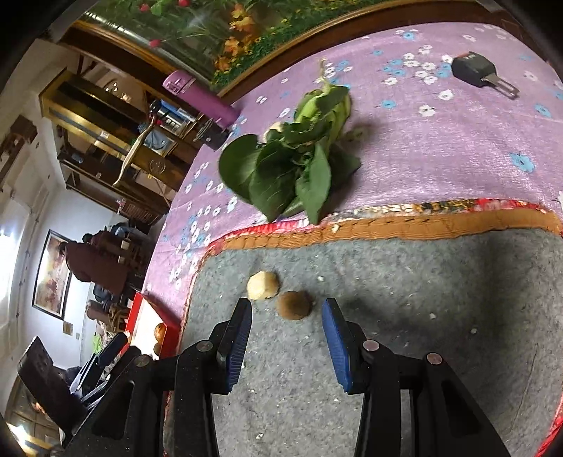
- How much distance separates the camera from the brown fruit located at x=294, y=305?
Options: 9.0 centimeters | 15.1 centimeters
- 15.1 centimeters
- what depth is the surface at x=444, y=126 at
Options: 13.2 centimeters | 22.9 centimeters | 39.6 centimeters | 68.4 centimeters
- 13.2 centimeters
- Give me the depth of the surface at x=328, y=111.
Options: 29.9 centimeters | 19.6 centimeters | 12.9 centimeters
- 12.9 centimeters
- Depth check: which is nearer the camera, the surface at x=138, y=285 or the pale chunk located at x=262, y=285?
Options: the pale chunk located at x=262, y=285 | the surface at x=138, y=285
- the pale chunk located at x=262, y=285
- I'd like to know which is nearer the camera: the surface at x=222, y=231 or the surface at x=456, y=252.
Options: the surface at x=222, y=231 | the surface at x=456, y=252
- the surface at x=456, y=252
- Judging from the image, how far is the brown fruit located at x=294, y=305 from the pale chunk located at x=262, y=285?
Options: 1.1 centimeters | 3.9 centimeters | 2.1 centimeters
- 3.9 centimeters
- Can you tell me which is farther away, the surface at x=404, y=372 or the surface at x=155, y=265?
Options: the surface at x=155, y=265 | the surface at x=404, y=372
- the surface at x=155, y=265
